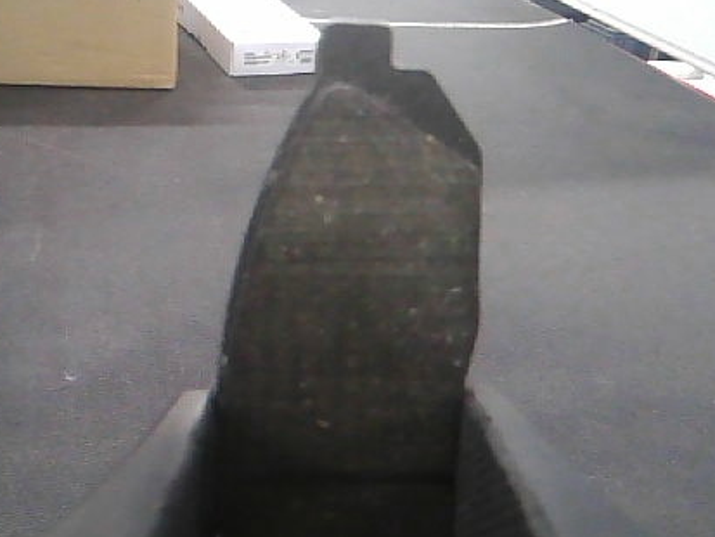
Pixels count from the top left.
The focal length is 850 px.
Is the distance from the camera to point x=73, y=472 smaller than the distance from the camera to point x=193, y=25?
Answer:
Yep.
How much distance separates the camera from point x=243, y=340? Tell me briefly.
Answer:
Roughly 11.6 cm from the viewpoint.
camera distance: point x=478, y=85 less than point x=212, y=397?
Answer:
Nope.
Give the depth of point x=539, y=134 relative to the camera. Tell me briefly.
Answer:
Somewhere near 104.0 cm.
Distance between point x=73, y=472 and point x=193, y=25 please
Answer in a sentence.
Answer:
It's about 87.7 cm.
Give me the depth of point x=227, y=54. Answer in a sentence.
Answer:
Point x=227, y=54 sits about 110.1 cm away.
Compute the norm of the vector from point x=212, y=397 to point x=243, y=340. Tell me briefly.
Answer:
Roughly 1.0 cm in a straight line.
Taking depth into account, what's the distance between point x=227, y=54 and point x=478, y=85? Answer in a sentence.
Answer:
The distance is about 34.9 cm.
